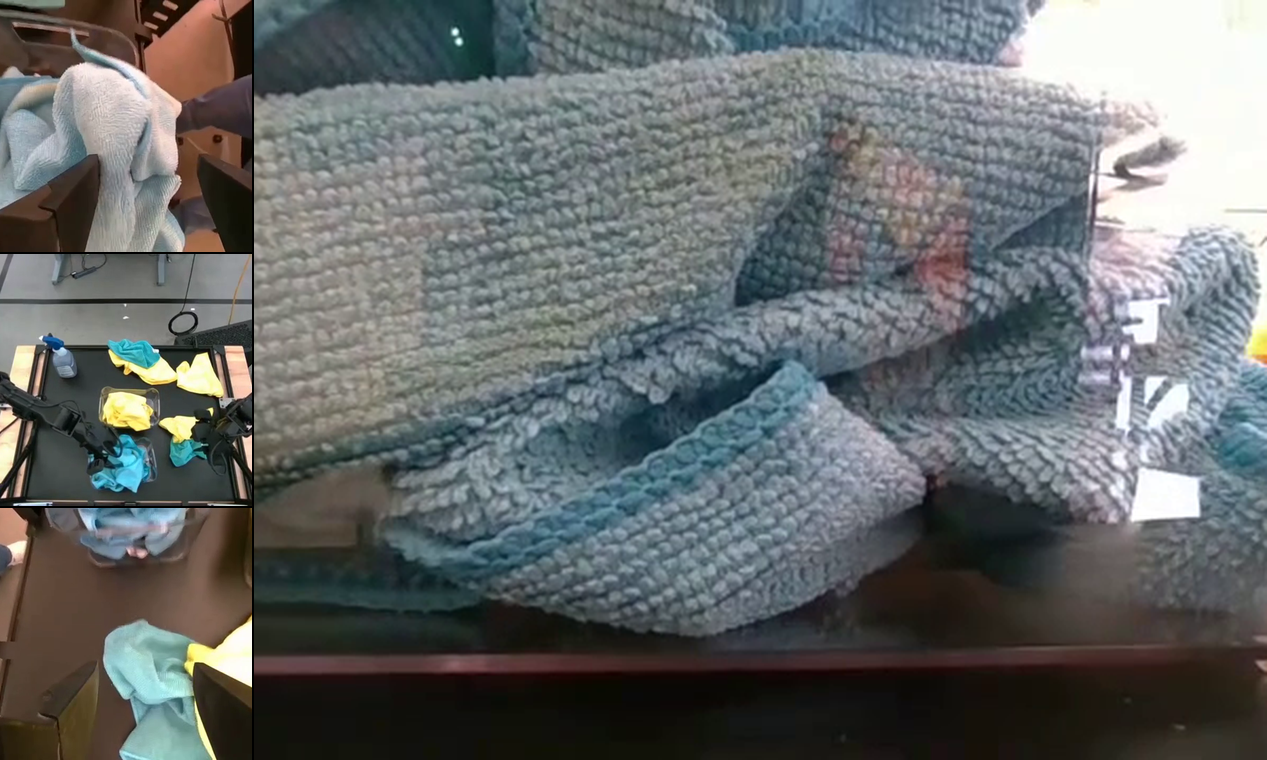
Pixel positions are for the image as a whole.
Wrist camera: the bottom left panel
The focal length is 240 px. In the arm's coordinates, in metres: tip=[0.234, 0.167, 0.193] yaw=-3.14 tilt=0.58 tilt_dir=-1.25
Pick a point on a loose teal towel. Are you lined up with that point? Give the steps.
Loose teal towel: at (146, 672)
Where the gripper would land: (161, 671)
Gap right in the picture ≈ -0.013 m
Gap up in the picture ≈ -0.001 m
Picture right, in the arm's axes = (cos(yaw), sin(yaw)) = (cos(-3.14), sin(-3.14)) = (-1.000, -0.002)
Picture up, in the arm's axes = (-sin(yaw), cos(yaw)) = (0.002, -1.000)
Move = gap right × picture right + gap up × picture up = -0.013 × (-1.000, -0.002) + (-0.001) × (0.002, -1.000) = (0.013, 0.001) m
Target = tip + move = (0.234, 0.167) + (0.013, 0.001) = (0.247, 0.168) m
Length of the move = √(0.013² + 0.001²) = 0.013 m
Lined up (within 0.02 m)? 0.013 < 0.02, so yes
